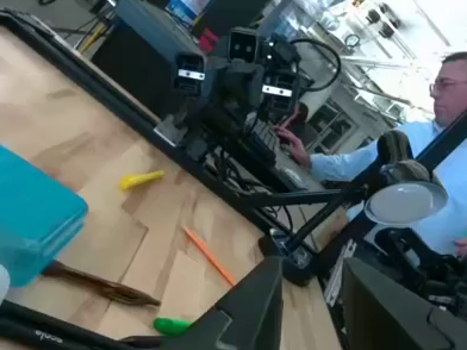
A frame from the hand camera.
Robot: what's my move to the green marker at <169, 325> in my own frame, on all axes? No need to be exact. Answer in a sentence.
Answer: From the current fingertip position, the green marker at <169, 325> is reached by moving 99 millimeters to the left, 142 millimeters down and 165 millimeters forward.
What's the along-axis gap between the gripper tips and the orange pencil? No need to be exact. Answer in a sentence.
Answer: Ignoring sideways offset, the orange pencil is ahead of the fingertips along the approach axis by 306 millimeters.
